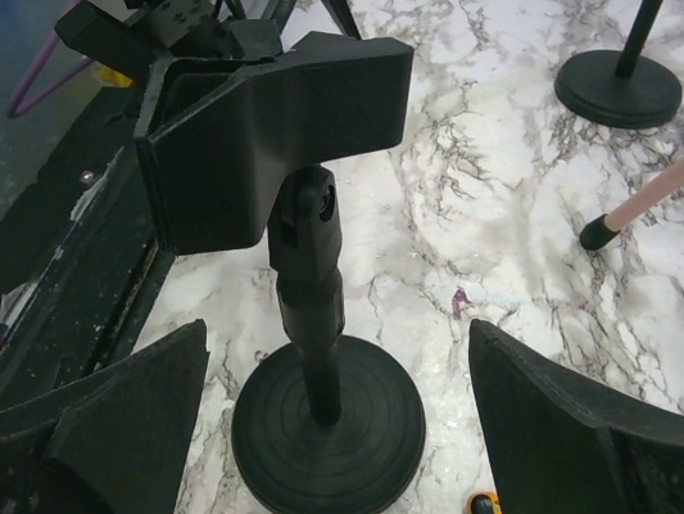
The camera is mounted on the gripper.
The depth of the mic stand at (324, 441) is 10.5 inches.
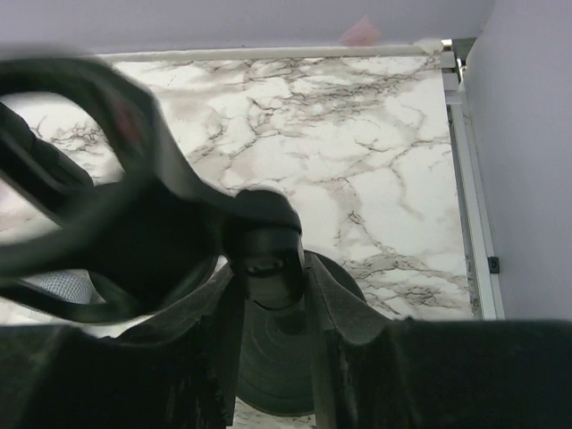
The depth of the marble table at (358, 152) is 12.4 inches.
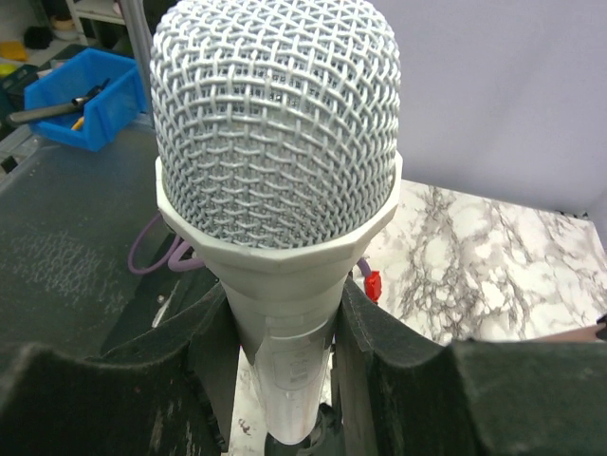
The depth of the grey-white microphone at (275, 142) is 2.3 inches.
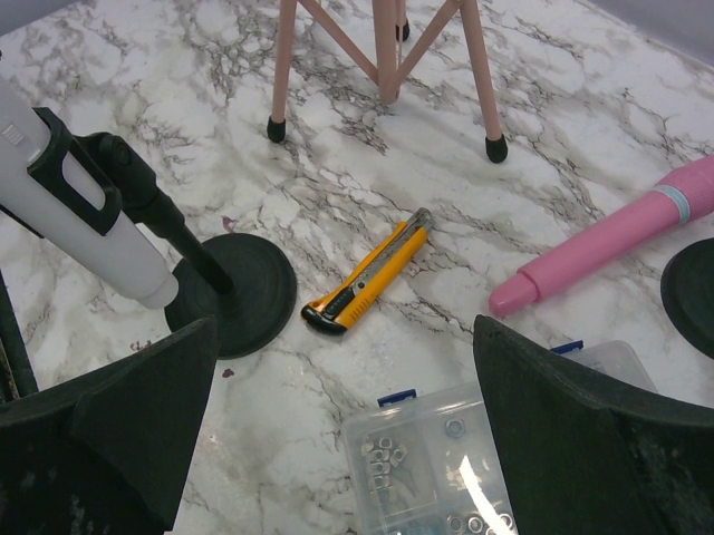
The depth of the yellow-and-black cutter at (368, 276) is 14.4 inches.
